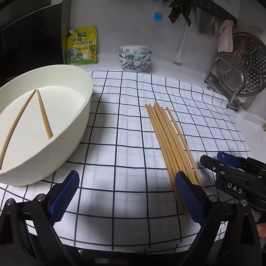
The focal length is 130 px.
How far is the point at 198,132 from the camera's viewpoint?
0.888 feet

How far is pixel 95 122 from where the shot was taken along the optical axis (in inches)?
9.41

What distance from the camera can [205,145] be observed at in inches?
9.76

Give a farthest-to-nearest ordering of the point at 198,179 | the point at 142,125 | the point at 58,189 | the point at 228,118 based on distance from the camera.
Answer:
the point at 228,118
the point at 142,125
the point at 198,179
the point at 58,189

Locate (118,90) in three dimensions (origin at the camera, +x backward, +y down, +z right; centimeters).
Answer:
(-32.2, -11.4, -3.8)

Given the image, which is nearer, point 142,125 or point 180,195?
point 180,195

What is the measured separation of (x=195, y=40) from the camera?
397 mm

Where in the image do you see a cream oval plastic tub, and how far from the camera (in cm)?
[31,127], 17.7 cm

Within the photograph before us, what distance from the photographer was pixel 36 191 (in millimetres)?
130

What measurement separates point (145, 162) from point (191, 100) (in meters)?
0.282

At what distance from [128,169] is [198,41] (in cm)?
60.0

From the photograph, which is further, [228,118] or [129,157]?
[228,118]

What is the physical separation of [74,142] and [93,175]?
54 millimetres

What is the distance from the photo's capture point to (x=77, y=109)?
0.221 metres

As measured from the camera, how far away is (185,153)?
0.220 meters

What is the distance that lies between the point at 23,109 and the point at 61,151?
7.40 inches

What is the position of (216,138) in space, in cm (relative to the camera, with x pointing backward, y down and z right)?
(-27.1, 1.1, 21.8)

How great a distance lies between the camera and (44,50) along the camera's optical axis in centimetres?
32.7
